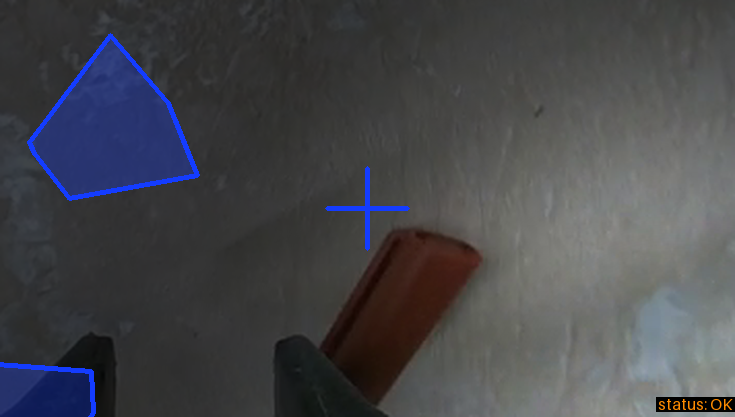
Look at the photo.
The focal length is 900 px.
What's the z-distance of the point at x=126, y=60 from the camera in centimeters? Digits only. 15.6
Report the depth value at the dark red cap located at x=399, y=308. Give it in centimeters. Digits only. 15.3
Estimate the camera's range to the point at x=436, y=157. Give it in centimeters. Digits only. 14.9
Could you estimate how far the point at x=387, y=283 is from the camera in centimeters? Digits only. 15.2
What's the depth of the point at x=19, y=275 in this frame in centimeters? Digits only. 17.1
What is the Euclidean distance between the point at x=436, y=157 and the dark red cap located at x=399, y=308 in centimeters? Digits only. 2.6
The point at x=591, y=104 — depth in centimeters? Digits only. 14.3
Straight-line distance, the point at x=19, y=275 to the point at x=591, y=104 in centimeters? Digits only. 11.0
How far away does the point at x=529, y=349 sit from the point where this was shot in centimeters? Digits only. 15.4
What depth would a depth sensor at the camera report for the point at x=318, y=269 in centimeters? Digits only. 15.8
